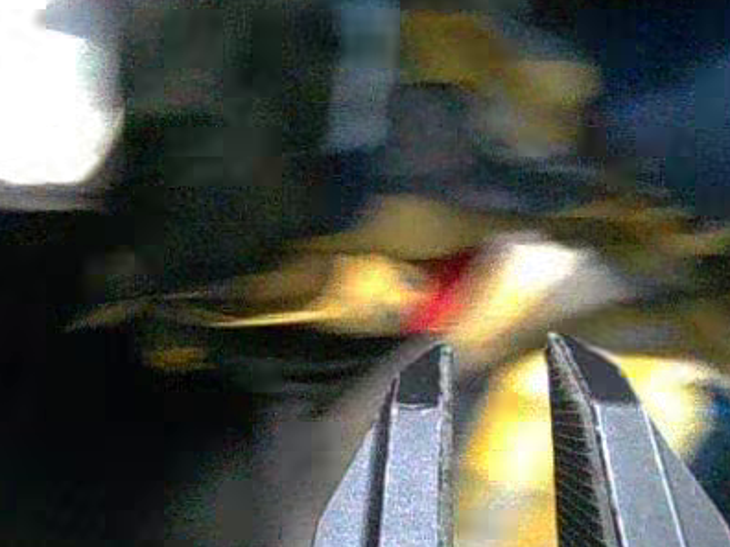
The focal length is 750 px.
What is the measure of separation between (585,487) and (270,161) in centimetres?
19.1

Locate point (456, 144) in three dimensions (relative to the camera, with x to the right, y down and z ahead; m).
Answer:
(0.033, -0.047, 0.273)

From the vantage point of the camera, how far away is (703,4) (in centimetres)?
20.0

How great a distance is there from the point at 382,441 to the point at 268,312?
21.8 centimetres

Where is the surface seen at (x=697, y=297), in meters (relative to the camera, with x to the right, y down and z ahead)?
(0.127, 0.009, 0.278)

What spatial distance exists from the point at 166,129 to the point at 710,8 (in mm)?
166

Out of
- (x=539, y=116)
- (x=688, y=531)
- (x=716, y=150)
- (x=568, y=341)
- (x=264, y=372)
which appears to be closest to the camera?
(x=688, y=531)

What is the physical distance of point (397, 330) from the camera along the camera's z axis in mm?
300

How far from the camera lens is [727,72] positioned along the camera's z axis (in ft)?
0.670

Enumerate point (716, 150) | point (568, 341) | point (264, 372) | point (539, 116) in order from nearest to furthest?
point (568, 341)
point (716, 150)
point (539, 116)
point (264, 372)

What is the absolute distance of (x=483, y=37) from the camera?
23.2 cm

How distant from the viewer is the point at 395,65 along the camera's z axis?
0.819ft

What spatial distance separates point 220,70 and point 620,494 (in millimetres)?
192

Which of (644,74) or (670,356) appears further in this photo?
(670,356)

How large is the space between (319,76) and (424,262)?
0.094 metres

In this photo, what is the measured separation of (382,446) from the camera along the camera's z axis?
0.085 meters

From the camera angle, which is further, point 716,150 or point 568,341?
point 716,150

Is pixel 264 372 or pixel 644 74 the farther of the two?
pixel 264 372

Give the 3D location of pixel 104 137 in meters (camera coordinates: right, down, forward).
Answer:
(-0.087, -0.046, 0.256)

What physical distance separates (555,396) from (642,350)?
7.80 inches

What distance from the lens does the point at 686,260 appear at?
0.271m

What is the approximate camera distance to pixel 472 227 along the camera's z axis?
29.3cm

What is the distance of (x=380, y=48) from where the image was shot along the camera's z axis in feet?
0.792
